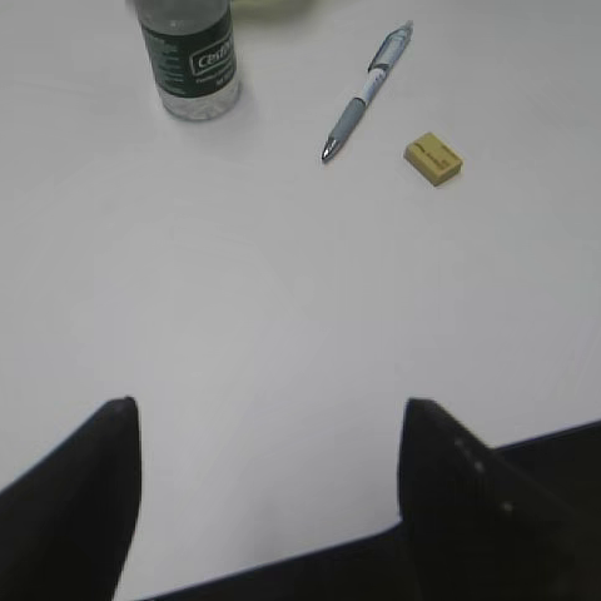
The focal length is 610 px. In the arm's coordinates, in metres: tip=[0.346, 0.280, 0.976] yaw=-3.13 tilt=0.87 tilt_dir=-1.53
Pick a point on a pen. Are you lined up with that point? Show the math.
Pen: pixel (397, 40)
Going straight down, the gripper lands at: (275, 554)
Offset right in the image ≈ 0.093 m
Offset up in the image ≈ 0.346 m
Image right, in the arm's axes = (cos(yaw), sin(yaw)) = (cos(-3.13), sin(-3.13)) = (-1.000, -0.012)
Image up, in the arm's axes = (-sin(yaw), cos(yaw)) = (0.012, -1.000)
Move = offset right × image right + offset up × image up = 0.093 × (-1.000, -0.012) + 0.346 × (0.012, -1.000) = (-0.089, -0.347) m
New position = tip + move = (0.346, 0.280) + (-0.089, -0.347) = (0.257, -0.067) m
Length of the move = √((-0.089)² + (-0.347)²) = 0.358 m
Lined up (within 0.02 m)? 0.358 ≥ 0.02, so no
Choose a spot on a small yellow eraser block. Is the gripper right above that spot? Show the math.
Small yellow eraser block: pixel (427, 153)
Going straight down, the gripper lands at: (275, 554)
Offset right in the image ≈ 0.102 m
Offset up in the image ≈ 0.239 m
Image right, in the arm's axes = (cos(yaw), sin(yaw)) = (cos(-3.13), sin(-3.13)) = (-1.000, -0.012)
Image up, in the arm's axes = (-sin(yaw), cos(yaw)) = (0.012, -1.000)
Move = offset right × image right + offset up × image up = 0.102 × (-1.000, -0.012) + 0.239 × (0.012, -1.000) = (-0.099, -0.240) m
New position = tip + move = (0.346, 0.280) + (-0.099, -0.240) = (0.247, 0.040) m
Length of the move = √((-0.099)² + (-0.240)²) = 0.260 m
Lined up (within 0.02 m)? 0.260 ≥ 0.02, so no
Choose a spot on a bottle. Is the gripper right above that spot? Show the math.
Bottle: pixel (185, 31)
Going straight down, the gripper lands at: (275, 554)
Offset right in the image ≈ -0.051 m
Offset up in the image ≈ 0.281 m
Image right, in the arm's axes = (cos(yaw), sin(yaw)) = (cos(-3.13), sin(-3.13)) = (-1.000, -0.012)
Image up, in the arm's axes = (-sin(yaw), cos(yaw)) = (0.012, -1.000)
Move = offset right × image right + offset up × image up = -0.051 × (-1.000, -0.012) + 0.281 × (0.012, -1.000) = (0.054, -0.280) m
New position = tip + move = (0.346, 0.280) + (0.054, -0.280) = (0.400, 0.000) m
Length of the move = √(0.054² + (-0.280)²) = 0.285 m
Lined up (within 0.02 m)? 0.285 ≥ 0.02, so no
